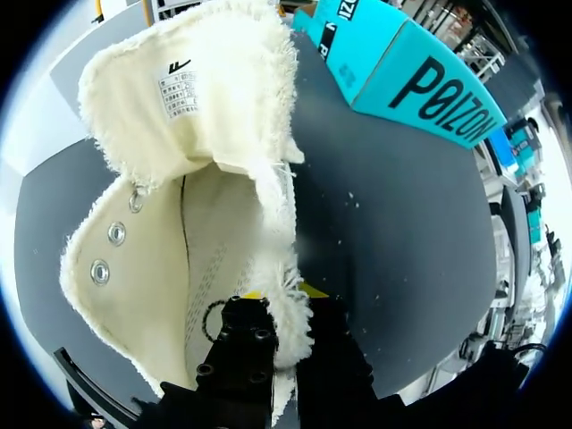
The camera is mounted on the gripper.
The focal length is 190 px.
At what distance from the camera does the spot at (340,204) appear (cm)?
17.5 centimetres
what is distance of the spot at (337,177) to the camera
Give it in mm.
183 millimetres
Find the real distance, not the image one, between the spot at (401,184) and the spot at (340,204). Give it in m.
0.097 metres
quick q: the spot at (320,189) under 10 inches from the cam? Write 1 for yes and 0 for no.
1
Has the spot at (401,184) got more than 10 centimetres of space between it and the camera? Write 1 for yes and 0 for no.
1
